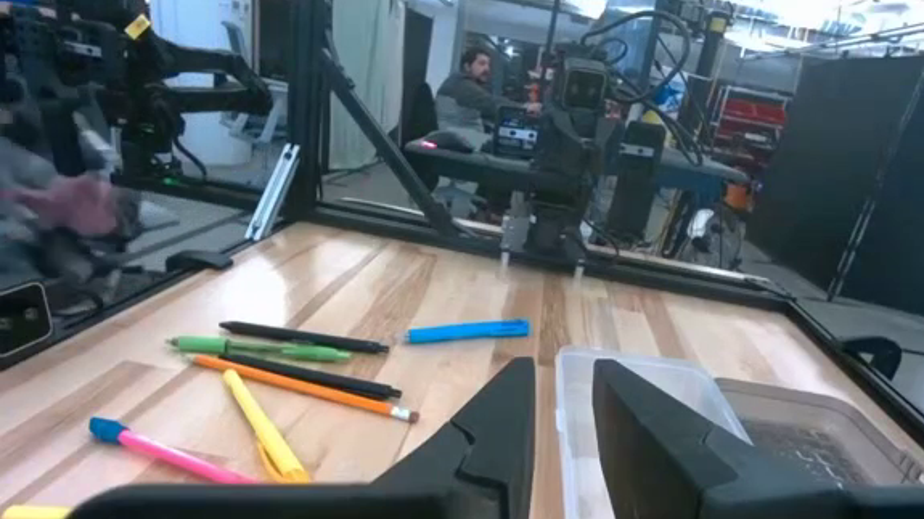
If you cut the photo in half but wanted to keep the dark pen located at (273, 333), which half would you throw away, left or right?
right

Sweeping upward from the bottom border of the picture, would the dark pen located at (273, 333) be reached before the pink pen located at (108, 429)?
no

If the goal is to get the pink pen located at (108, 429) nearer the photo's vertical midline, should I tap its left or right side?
left

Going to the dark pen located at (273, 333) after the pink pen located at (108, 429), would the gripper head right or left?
right

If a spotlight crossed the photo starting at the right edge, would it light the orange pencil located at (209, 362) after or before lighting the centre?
after

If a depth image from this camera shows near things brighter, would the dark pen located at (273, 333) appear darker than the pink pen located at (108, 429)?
yes

